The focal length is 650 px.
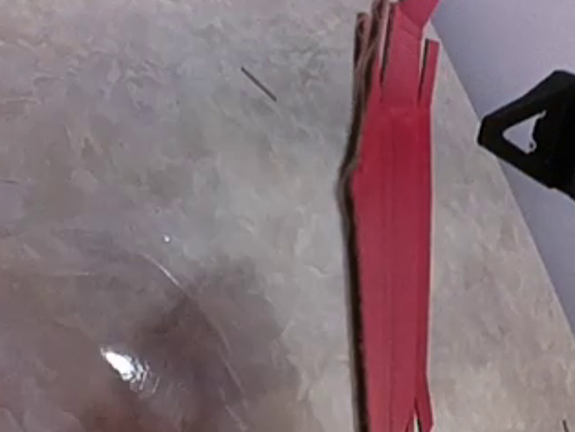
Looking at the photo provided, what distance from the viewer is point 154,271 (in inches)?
12.95

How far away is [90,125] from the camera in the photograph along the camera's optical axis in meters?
0.340

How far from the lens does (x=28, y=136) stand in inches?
12.16

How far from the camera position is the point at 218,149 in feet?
1.332

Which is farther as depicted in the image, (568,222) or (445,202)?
(568,222)

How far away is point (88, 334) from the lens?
11.24 inches

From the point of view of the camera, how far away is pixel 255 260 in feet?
1.255

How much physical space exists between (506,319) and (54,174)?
42.7cm

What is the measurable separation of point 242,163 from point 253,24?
14.4cm

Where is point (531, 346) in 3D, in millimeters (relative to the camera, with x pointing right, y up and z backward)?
(232, -127, -581)

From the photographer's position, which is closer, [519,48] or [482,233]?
[482,233]

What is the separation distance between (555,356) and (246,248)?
1.294ft

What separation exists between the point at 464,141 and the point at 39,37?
1.576 ft

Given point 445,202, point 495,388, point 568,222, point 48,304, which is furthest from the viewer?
point 568,222

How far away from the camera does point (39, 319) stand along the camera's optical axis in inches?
10.70

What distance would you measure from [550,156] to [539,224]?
50.0 cm

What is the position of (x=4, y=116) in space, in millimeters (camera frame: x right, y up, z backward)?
(-143, 49, -304)

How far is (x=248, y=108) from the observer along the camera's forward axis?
0.444m

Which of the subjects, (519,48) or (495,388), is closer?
(495,388)

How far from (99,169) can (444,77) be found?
506mm

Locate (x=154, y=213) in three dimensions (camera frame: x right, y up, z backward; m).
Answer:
(-0.072, 0.001, -0.346)

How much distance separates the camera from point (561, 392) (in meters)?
0.584

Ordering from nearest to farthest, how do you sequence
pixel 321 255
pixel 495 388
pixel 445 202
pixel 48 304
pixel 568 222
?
pixel 48 304, pixel 321 255, pixel 495 388, pixel 445 202, pixel 568 222
